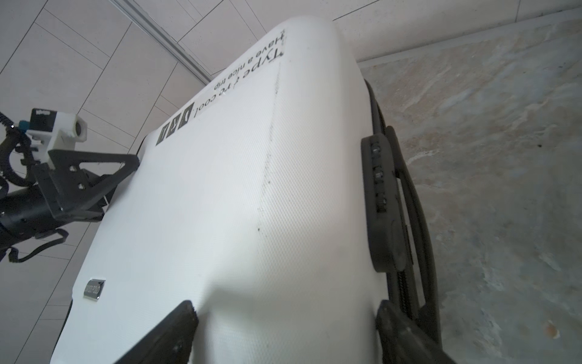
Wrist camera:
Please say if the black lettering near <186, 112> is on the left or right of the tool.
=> Left.
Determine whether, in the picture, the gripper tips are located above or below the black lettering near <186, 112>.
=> Below.
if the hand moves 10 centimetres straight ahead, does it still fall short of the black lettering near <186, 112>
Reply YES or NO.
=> YES.
